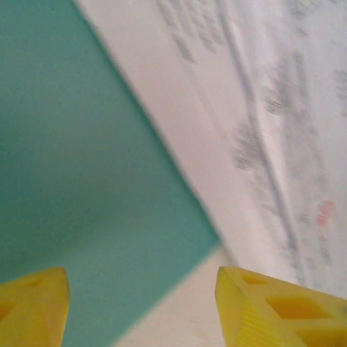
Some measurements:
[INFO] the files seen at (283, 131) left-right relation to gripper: right
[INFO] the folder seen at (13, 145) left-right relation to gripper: left
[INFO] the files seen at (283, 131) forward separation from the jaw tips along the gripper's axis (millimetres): 84
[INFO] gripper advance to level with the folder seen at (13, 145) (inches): 1
